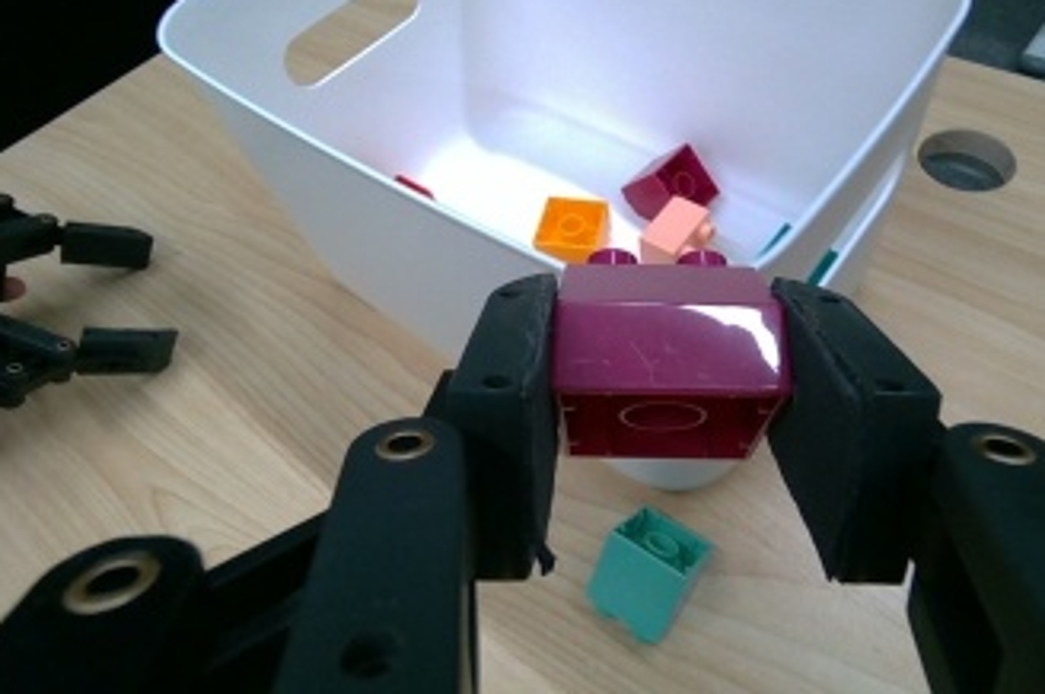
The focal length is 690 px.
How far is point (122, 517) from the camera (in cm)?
30.4
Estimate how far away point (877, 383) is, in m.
0.08
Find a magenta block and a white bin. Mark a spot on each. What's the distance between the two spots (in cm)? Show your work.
Magenta block: at (670, 367), depth ≈ 9.6 cm
White bin: at (597, 49), depth ≈ 36.5 cm
Gap across the image ≈ 14.8 cm
Depth gap = 36.5 - 9.6 = 26.9 cm
Straight-line distance = sqrt(gap across the image^2 + depth gap^2) = sqrt(14.8^2 + 26.9^2) = 30.7 cm
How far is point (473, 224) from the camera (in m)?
0.18
